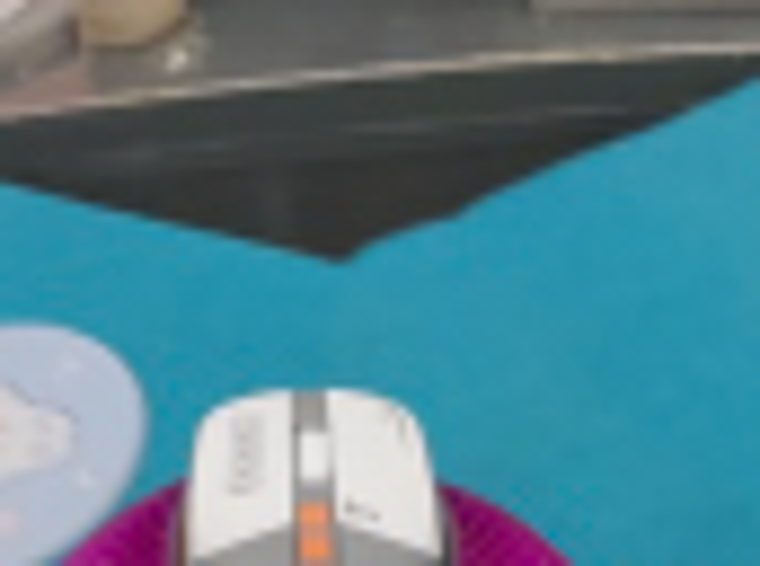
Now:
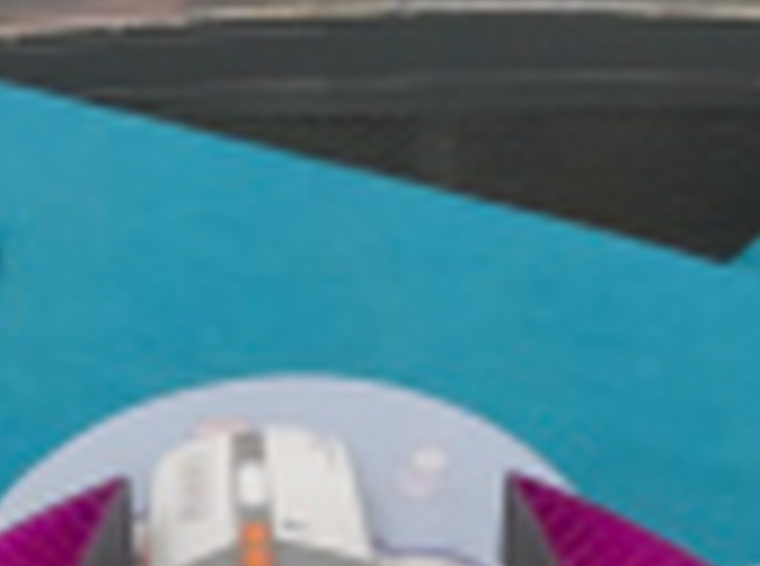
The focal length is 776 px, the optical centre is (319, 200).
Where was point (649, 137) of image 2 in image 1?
[426, 171]
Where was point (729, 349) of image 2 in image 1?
[291, 311]
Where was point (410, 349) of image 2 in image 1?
[95, 312]
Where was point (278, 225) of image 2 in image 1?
[54, 247]
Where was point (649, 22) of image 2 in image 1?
[407, 79]
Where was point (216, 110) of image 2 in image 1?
[84, 174]
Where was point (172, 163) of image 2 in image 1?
[10, 213]
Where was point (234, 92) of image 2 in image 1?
[95, 160]
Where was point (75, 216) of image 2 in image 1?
out of view
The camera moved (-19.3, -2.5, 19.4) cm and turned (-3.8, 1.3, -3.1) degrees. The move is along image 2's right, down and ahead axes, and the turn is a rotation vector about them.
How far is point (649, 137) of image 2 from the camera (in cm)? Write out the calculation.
In image 1: (426, 171)
Lens distortion: too large to triangulate
Depth ≈ 64.8 cm
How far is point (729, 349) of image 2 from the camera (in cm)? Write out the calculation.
In image 1: (291, 311)
Lens distortion: too large to triangulate
Depth ≈ 27.5 cm
